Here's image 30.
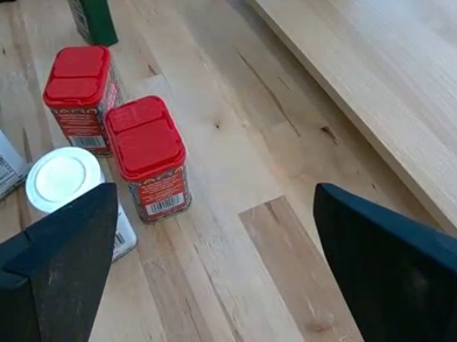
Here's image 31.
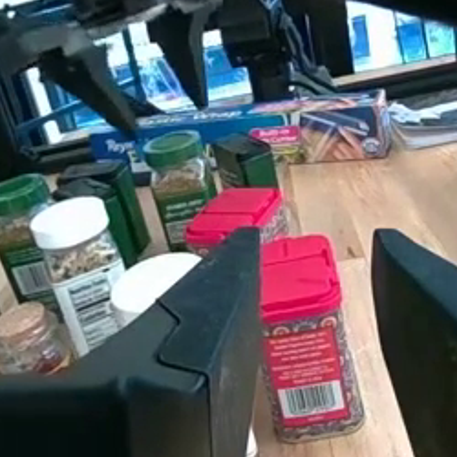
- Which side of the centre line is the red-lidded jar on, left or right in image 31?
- Right.
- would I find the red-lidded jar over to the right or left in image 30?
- Left.
